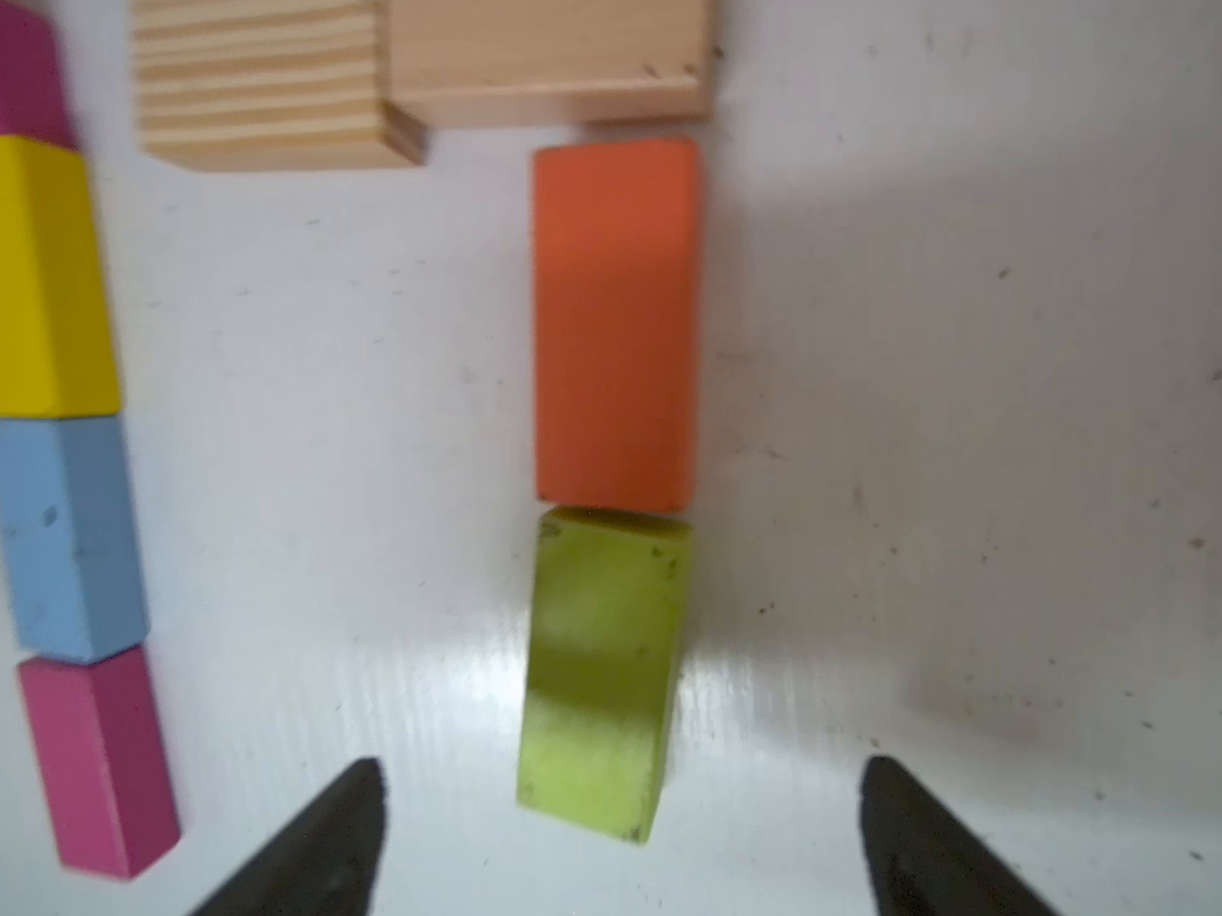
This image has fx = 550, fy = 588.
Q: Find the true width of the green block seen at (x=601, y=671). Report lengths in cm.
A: That'd be about 3.1 cm.
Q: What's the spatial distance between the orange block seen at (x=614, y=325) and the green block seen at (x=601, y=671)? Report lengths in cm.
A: Roughly 6.5 cm in a straight line.
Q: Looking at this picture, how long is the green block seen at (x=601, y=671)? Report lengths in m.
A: That's around 0.064 m.
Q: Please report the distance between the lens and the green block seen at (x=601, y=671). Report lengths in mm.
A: 114 mm.
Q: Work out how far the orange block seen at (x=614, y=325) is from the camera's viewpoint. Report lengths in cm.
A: The depth is 10.4 cm.
